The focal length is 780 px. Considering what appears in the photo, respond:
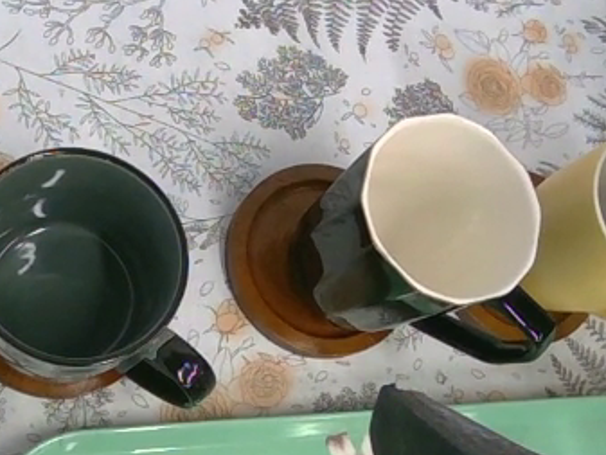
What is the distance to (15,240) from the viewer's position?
0.36m

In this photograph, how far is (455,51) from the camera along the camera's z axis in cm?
53.0

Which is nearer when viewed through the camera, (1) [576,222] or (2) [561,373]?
(1) [576,222]

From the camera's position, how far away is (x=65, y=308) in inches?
14.61

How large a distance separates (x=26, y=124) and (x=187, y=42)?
0.11 meters

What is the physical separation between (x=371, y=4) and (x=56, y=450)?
1.102 feet

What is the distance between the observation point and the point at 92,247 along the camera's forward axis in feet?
1.25

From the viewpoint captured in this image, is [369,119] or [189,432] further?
[369,119]

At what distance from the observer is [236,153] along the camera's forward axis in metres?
0.45

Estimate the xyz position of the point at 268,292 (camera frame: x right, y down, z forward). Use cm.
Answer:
(-1.9, 3.5, 41.7)

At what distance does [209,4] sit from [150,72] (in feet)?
0.20

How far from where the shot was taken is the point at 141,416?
1.244 ft

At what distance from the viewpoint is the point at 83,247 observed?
1.246ft

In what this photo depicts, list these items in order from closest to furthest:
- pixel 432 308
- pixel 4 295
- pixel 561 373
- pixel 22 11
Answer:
pixel 432 308 → pixel 4 295 → pixel 22 11 → pixel 561 373

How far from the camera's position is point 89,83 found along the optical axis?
0.42 metres

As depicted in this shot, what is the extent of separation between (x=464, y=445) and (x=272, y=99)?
37.4cm

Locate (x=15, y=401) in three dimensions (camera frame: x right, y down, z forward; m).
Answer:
(-0.141, 0.085, 0.357)

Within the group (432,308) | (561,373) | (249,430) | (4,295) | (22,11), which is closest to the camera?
(432,308)

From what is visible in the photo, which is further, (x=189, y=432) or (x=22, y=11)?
(x=22, y=11)

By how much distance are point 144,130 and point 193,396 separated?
0.17 metres

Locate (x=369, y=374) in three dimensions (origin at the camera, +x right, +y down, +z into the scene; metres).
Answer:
(0.036, 0.082, 0.436)

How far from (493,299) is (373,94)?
0.650 ft

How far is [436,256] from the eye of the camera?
0.36 meters
